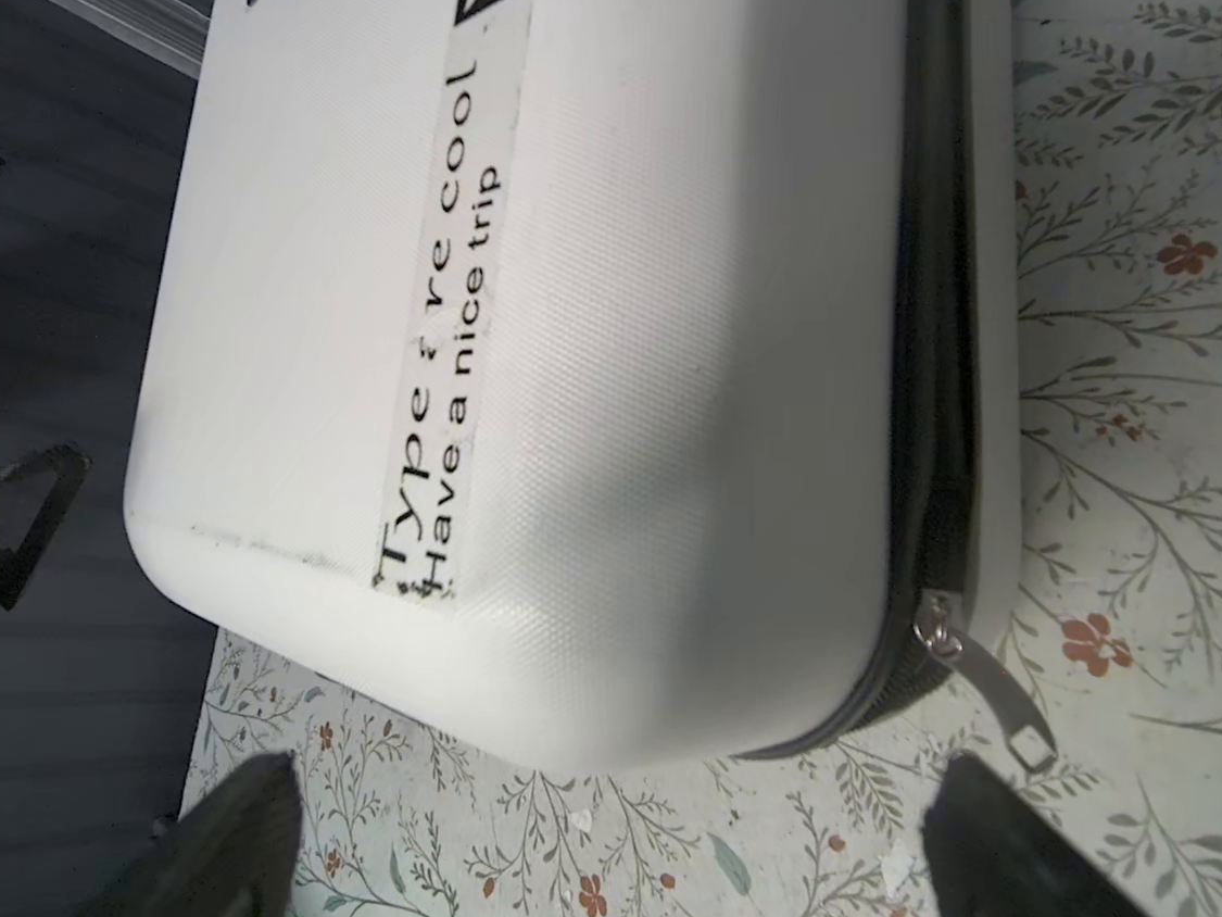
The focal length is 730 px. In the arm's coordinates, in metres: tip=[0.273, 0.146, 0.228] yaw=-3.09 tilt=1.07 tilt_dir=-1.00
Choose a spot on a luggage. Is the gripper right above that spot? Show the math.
Luggage: at (576, 453)
Spot straight below the gripper: (1039, 742)
Error right in the picture: about -0.016 m
Error up in the picture: about 0.050 m
Picture right, in the arm's axes = (cos(yaw), sin(yaw)) = (cos(-3.09), sin(-3.09)) = (-0.999, -0.052)
Picture up, in the arm's axes = (-sin(yaw), cos(yaw)) = (0.052, -0.999)
Move = error right * picture right + error up * picture up = -0.016 * (-0.999, -0.052) + 0.050 * (0.052, -0.999) = (0.019, -0.049) m
Goal = tip + move = (0.273, 0.146) + (0.019, -0.049) = (0.292, 0.097) m
Distance to move = sqrt(0.019^2 + (-0.049)^2) = 0.053 m
Lined up (within 0.02 m)? 0.053 >= 0.02, so no
